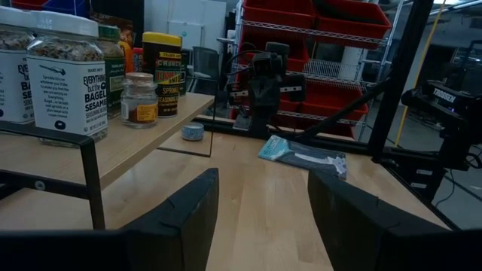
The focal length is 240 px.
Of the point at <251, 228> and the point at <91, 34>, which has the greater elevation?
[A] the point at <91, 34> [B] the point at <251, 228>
A
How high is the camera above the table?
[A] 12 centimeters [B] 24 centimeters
B
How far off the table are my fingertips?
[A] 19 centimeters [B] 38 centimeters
A
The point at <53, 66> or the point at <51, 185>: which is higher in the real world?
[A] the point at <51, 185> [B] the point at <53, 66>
B
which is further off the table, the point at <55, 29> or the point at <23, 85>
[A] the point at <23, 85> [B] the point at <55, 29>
B
